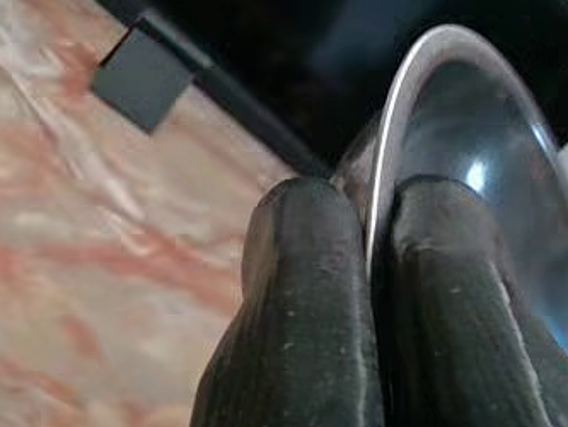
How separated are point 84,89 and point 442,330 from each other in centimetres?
50.3

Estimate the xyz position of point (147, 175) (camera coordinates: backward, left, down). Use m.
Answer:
(-0.496, 0.097, -0.028)

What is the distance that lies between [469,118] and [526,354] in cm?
13.2

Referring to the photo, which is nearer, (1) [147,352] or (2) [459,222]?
(2) [459,222]

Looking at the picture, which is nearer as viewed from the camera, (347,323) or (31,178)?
(347,323)

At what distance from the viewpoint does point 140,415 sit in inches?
11.68

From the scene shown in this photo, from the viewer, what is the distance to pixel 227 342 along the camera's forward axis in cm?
6.8

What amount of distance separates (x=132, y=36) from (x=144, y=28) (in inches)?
0.52

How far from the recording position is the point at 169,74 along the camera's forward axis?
1.955ft

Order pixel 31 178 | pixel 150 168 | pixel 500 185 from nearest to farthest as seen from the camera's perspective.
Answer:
pixel 500 185 → pixel 31 178 → pixel 150 168

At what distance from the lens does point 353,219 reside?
3.45 inches

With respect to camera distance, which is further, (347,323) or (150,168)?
(150,168)

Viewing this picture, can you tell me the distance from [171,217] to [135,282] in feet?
0.336

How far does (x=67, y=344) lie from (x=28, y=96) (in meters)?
0.213

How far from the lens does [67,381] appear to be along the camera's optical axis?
0.920ft

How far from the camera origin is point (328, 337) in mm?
64

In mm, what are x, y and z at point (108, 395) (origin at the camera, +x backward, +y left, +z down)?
(-292, 72, 74)

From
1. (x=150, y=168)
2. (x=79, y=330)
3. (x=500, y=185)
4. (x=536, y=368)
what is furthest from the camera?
(x=150, y=168)

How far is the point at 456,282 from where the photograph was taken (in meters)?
0.070

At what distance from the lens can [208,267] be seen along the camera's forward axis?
45.5cm

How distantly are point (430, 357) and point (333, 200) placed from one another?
30 millimetres

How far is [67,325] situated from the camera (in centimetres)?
30.6

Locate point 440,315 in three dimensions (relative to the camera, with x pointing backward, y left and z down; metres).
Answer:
(-0.066, -0.015, 0.010)
